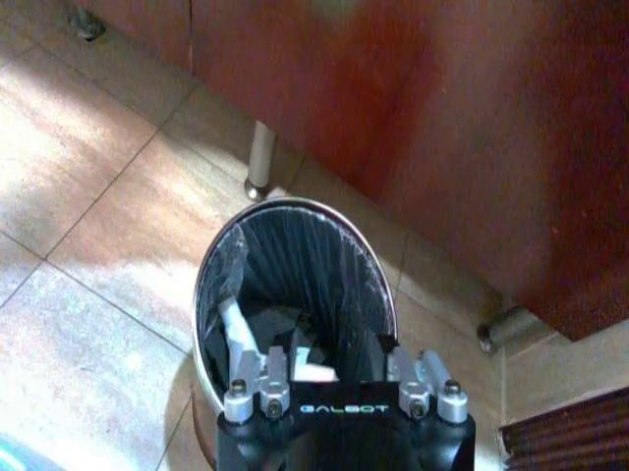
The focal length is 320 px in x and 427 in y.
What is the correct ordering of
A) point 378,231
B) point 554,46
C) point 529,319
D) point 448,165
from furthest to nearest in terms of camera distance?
point 378,231 > point 529,319 > point 448,165 > point 554,46

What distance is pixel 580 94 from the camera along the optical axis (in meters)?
0.333

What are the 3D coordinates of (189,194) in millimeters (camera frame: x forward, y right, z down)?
(656, -262, -74)

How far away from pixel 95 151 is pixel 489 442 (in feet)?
2.974

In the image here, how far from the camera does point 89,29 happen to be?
0.730 m

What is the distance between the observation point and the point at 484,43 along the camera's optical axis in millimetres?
340

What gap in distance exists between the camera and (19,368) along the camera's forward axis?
471 millimetres

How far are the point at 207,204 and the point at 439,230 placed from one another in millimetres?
451

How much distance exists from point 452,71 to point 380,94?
89 mm

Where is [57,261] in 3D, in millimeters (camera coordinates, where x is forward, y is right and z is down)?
(540, -441, 24)

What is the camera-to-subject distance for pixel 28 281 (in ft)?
1.695

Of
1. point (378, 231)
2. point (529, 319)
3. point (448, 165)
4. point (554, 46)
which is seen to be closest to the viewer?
point (554, 46)

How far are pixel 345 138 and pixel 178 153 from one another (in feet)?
1.310

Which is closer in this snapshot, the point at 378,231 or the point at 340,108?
the point at 340,108

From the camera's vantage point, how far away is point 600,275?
0.449m

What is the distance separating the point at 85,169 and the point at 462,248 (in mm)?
702

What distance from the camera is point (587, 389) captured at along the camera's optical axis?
0.511m

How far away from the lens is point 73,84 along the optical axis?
677mm

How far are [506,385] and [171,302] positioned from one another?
27.68 inches

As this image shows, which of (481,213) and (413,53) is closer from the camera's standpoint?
(413,53)

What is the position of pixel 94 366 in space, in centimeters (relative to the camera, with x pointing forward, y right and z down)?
(49.8, -34.9, 14.6)

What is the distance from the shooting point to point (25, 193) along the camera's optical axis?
566 millimetres

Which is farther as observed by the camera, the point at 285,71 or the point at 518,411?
the point at 518,411
